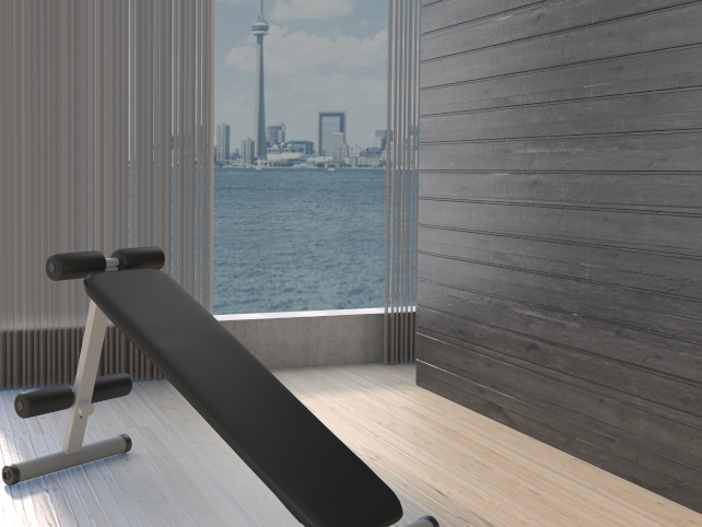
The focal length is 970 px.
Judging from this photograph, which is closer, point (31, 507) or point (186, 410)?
point (31, 507)

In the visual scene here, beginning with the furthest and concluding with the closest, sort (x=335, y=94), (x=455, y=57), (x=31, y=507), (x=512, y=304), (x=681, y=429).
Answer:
(x=335, y=94) → (x=455, y=57) → (x=512, y=304) → (x=681, y=429) → (x=31, y=507)

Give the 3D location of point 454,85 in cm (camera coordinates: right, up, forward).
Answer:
(45, 77, 423)

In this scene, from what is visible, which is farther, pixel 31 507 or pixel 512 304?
pixel 512 304

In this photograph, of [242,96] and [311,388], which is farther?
[242,96]

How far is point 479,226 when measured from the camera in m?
4.08

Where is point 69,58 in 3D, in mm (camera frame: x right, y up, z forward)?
(-1289, 938, 4329)

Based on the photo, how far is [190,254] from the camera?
4612 mm

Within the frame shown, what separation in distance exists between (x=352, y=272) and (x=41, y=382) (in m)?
29.8

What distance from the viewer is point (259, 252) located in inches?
1357

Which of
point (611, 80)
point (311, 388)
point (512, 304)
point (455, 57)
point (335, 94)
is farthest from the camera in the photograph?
point (335, 94)

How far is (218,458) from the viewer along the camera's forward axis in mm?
3400

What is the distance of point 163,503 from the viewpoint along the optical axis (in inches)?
116

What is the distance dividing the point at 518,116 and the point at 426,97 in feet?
2.50

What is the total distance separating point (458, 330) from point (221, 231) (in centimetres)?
3074

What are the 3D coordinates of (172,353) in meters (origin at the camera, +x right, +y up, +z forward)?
(-0.51, -0.26, 2.74)

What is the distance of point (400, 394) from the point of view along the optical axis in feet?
14.6

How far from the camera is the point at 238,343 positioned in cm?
295

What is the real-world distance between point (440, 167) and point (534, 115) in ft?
2.45

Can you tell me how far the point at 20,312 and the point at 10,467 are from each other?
1.45 meters

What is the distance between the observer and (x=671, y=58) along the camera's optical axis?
302cm

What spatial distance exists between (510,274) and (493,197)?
1.08 ft

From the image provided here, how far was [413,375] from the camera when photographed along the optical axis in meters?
4.86
